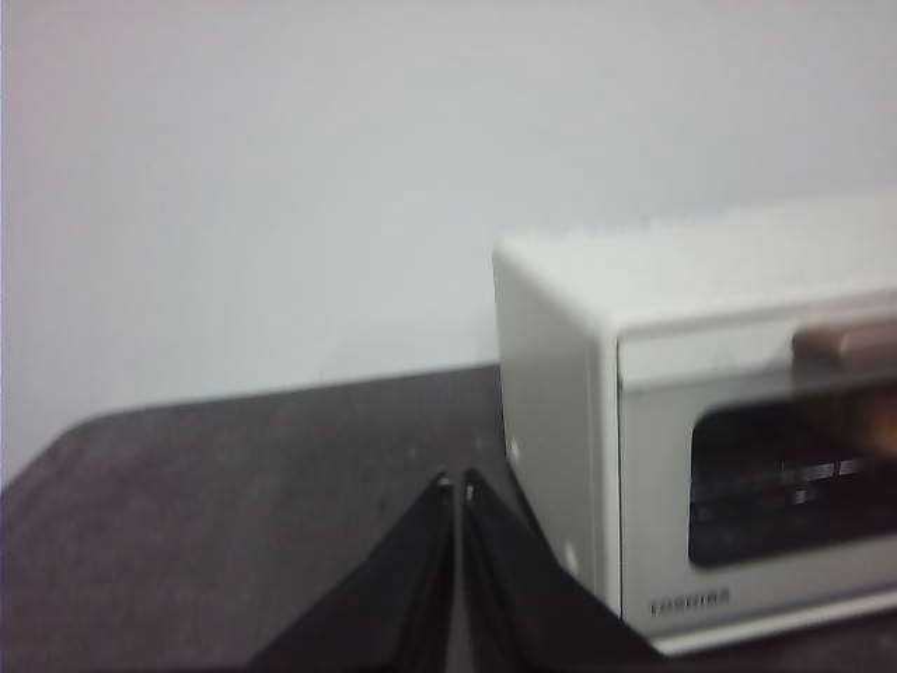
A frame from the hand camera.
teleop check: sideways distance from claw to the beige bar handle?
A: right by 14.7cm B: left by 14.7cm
A
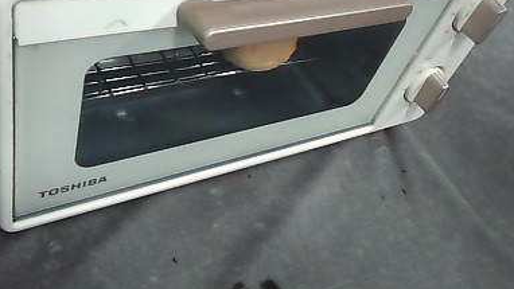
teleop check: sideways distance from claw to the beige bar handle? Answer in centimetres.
right by 0.3cm
